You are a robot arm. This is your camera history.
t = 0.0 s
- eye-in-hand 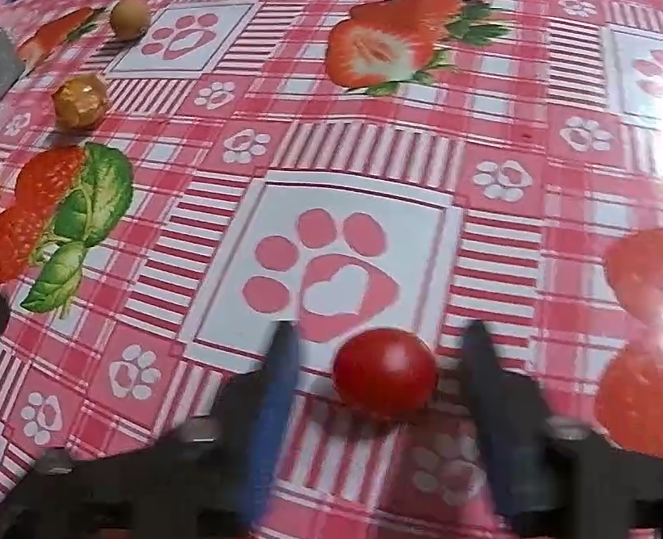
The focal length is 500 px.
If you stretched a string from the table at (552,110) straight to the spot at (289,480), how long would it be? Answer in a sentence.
distance from the table at (552,110) to the spot at (289,480) is roughly 15.7 cm

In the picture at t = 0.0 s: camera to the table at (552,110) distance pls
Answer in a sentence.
Along the camera's viewing axis, the table at (552,110) is 16.9 cm out.

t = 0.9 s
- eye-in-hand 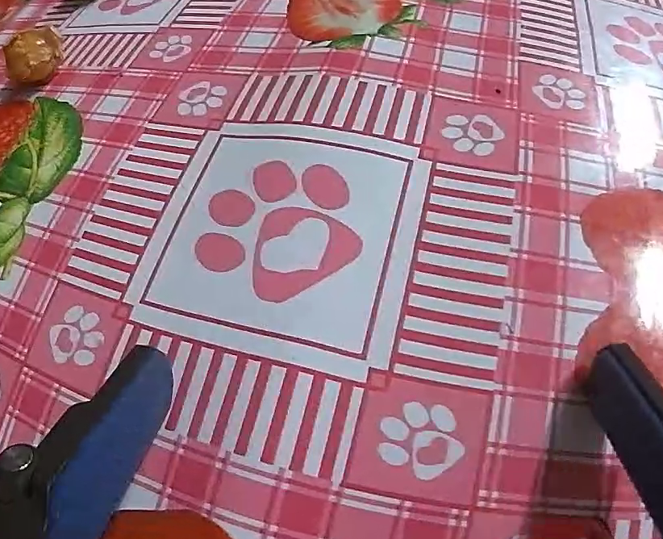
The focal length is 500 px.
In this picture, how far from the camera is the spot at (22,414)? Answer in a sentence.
The spot at (22,414) lies at roughly 11.8 cm from the camera.

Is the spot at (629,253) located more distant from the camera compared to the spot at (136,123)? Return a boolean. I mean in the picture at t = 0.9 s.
false

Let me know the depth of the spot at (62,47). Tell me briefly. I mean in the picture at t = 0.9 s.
The spot at (62,47) sits 18.4 cm from the camera.

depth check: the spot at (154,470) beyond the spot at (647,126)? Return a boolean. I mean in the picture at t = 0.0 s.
false

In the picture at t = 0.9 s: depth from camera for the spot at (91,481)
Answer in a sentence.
The picture puts the spot at (91,481) at a depth of 7.1 cm.

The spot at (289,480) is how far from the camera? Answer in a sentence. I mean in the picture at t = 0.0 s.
The spot at (289,480) has a depth from the camera of 12.1 cm.

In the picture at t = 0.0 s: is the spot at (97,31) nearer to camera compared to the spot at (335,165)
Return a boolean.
false

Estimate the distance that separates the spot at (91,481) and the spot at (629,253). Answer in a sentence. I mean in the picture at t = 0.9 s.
distance from the spot at (91,481) to the spot at (629,253) is roughly 14.0 cm

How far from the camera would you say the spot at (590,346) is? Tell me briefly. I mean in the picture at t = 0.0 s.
The spot at (590,346) sits 12.4 cm from the camera.

